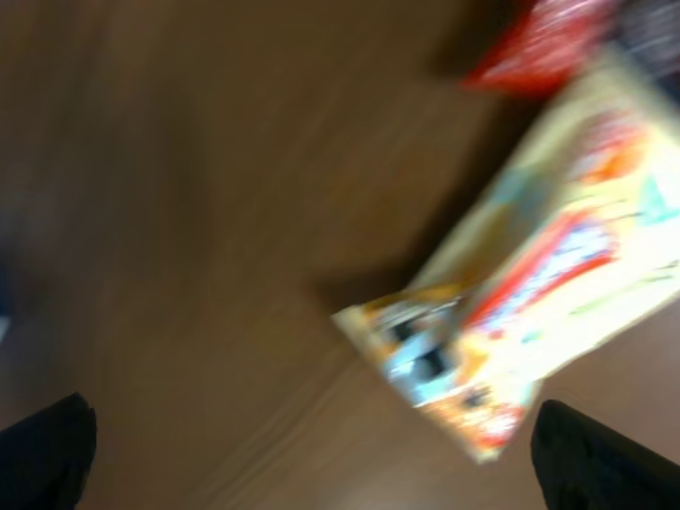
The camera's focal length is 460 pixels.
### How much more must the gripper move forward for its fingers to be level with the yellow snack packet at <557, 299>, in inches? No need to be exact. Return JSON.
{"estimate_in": 6}

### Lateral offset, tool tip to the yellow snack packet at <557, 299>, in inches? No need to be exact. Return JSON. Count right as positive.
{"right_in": 5}

